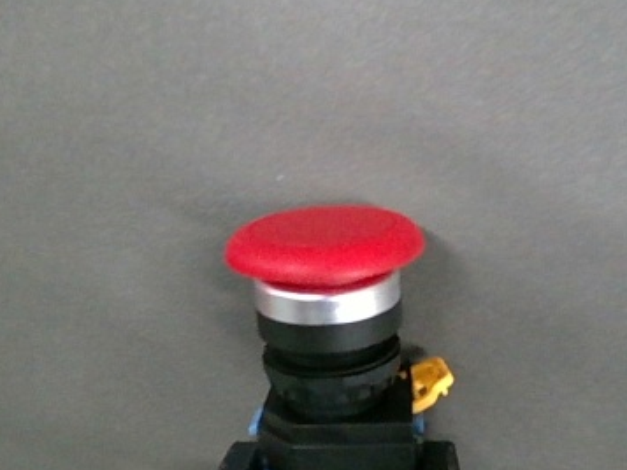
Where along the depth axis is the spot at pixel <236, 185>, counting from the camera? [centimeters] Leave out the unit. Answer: 15.5
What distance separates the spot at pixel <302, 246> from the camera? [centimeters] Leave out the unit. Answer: 12.7
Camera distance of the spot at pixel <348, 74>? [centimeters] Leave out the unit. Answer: 14.5
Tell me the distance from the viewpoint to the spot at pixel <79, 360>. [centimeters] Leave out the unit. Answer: 17.1
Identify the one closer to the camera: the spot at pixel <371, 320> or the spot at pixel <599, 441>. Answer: spot at pixel <371, 320>
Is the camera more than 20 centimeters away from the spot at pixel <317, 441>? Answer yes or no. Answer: No
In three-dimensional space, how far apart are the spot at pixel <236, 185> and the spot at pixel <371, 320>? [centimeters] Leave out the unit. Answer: 4.7
